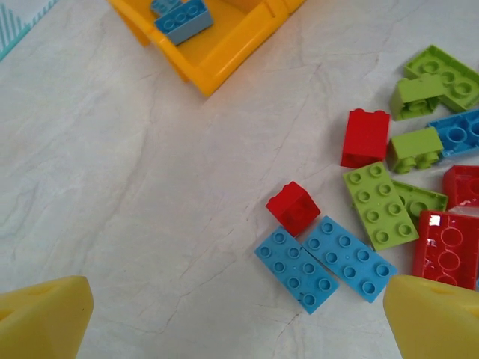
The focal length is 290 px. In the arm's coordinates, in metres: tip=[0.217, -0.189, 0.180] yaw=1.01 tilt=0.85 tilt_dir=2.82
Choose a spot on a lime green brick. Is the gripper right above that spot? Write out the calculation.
Lime green brick: pixel (390, 227)
Going straight down, the gripper lands at: (286, 291)
Gap right in the image ~ 0.079 m
Gap up in the image ~ 0.043 m
Image right, in the arm's axes = (cos(yaw), sin(yaw)) = (cos(1.01), sin(1.01)) = (0.532, 0.847)
Image up, in the arm's axes = (-sin(yaw), cos(yaw)) = (-0.847, 0.532)
Move = gap right * image right + gap up * image up = 0.079 * (0.532, 0.847) + 0.043 * (-0.847, 0.532) = (0.006, 0.090) m
New position = tip + move = (0.217, -0.189) + (0.006, 0.090) = (0.223, -0.099) m
Length of the move = sqrt(0.006**2 + 0.090**2) = 0.090 m
Lined up (within 0.02 m)? 0.090 >= 0.02, so no
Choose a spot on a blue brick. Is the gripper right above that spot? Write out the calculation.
Blue brick: pixel (292, 265)
Going straight down, the gripper lands at: (286, 291)
Gap right in the image ~ 0.005 m
Gap up in the image ~ 0.020 m
Image right, in the arm's axes = (cos(yaw), sin(yaw)) = (cos(1.01), sin(1.01)) = (0.532, 0.847)
Image up, in the arm's axes = (-sin(yaw), cos(yaw)) = (-0.847, 0.532)
Move = gap right * image right + gap up * image up = 0.005 * (0.532, 0.847) + 0.020 * (-0.847, 0.532) = (-0.014, 0.015) m
New position = tip + move = (0.217, -0.189) + (-0.014, 0.015) = (0.203, -0.174) m
Length of the move = sqrt((-0.014)**2 + 0.015**2) = 0.021 m
Lined up (within 0.02 m)? 0.021 >= 0.02, so no
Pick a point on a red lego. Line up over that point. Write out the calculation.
Red lego: pixel (293, 207)
Going straight down, the gripper lands at: (286, 291)
Gap right in the image ~ 0.011 m
Gap up in the image ~ 0.061 m
Image right, in the arm's axes = (cos(yaw), sin(yaw)) = (cos(1.01), sin(1.01)) = (0.532, 0.847)
Image up, in the arm's axes = (-sin(yaw), cos(yaw)) = (-0.847, 0.532)
Move = gap right * image right + gap up * image up = 0.011 * (0.532, 0.847) + 0.061 * (-0.847, 0.532) = (-0.046, 0.042) m
New position = tip + move = (0.217, -0.189) + (-0.046, 0.042) = (0.171, -0.147) m
Length of the move = sqrt((-0.046)**2 + 0.042**2) = 0.062 m
Already lined up (within 0.02 m)? 0.062 >= 0.02, so no
